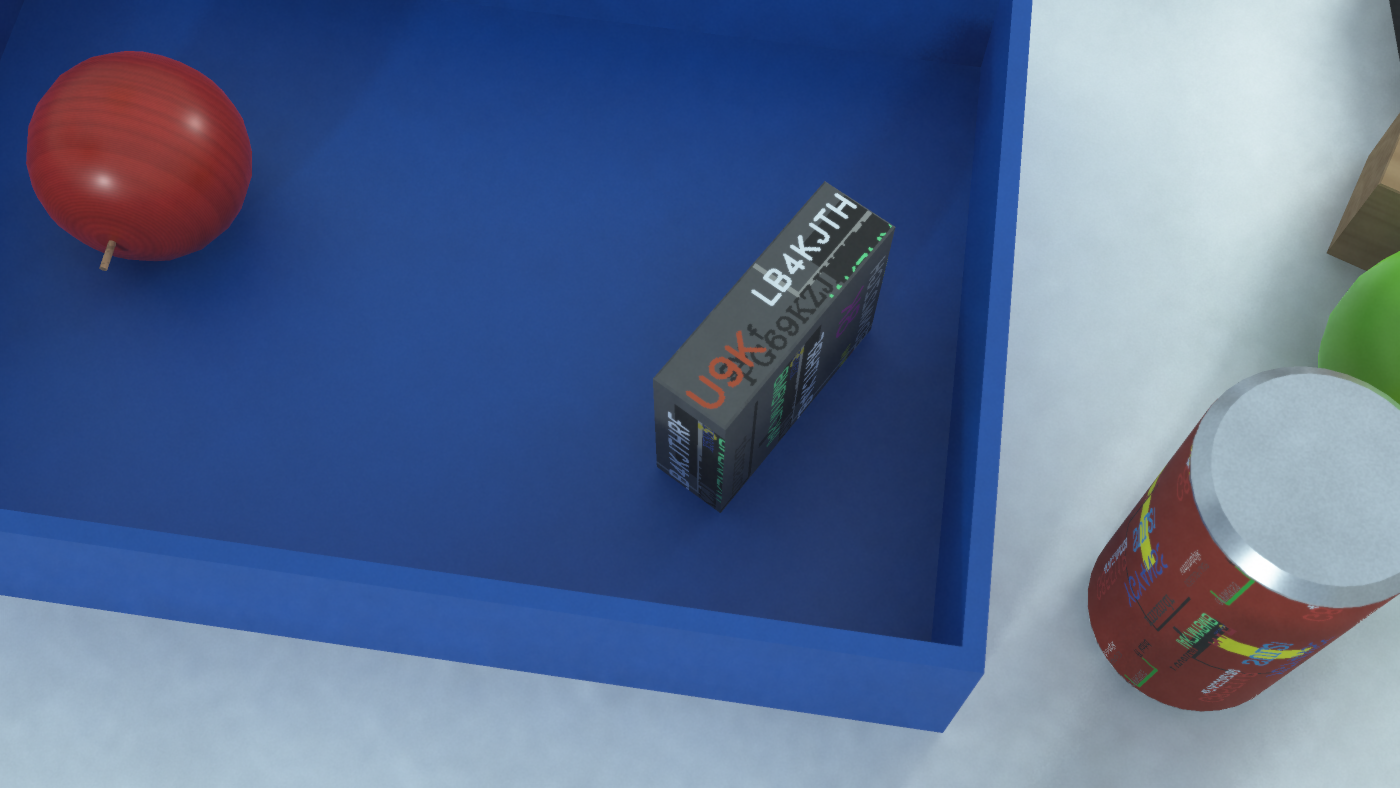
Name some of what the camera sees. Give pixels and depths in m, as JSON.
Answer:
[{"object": "can", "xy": [1254, 541], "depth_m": 0.390}]

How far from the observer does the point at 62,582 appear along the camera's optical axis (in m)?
0.481

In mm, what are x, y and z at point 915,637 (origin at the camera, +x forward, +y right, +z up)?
(502, 69, -78)

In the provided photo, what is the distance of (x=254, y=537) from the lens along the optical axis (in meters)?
0.514

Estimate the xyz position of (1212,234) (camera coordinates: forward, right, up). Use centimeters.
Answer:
(56.8, 18.6, 5.8)

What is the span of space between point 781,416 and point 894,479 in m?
0.047

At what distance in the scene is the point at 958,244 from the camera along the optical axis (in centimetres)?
56.2

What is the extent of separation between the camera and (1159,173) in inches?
22.76

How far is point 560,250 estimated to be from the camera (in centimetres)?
55.9

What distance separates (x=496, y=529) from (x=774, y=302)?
0.405 ft

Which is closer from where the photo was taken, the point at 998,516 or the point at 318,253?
the point at 998,516

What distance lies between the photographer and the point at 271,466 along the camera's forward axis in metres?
0.524

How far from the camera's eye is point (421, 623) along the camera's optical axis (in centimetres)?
46.3

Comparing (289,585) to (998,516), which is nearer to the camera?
(289,585)

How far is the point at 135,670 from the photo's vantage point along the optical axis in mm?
498

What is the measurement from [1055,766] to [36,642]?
0.326m

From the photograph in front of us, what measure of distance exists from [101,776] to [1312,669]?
38.3 centimetres
